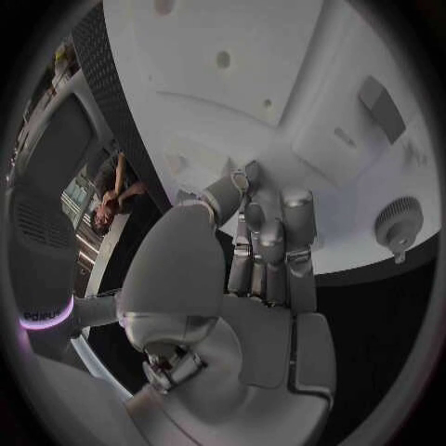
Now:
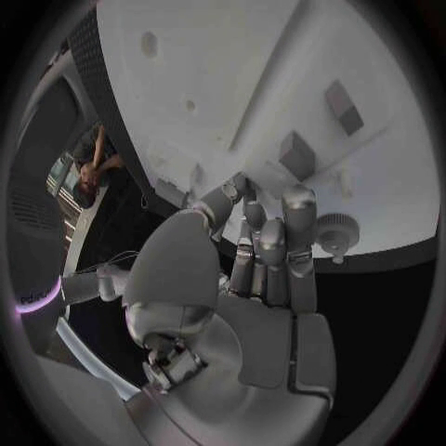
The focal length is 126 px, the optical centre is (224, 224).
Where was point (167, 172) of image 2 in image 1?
[190, 179]
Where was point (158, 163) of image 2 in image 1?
[178, 168]
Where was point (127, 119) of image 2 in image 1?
[140, 120]
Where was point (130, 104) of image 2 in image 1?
[142, 98]
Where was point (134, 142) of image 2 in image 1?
[149, 150]
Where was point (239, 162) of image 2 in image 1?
[289, 144]
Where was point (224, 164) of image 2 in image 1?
[267, 153]
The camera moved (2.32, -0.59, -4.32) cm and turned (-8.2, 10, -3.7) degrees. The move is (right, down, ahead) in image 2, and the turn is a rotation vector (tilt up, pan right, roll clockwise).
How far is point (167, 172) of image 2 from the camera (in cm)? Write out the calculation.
Same point in image 1: (190, 179)
Lens distortion: too large to triangulate
Depth by eye ≈ 18.1 cm
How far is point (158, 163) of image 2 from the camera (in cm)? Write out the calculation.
Same point in image 1: (178, 168)
Lens distortion: too large to triangulate
Depth by eye ≈ 16.8 cm
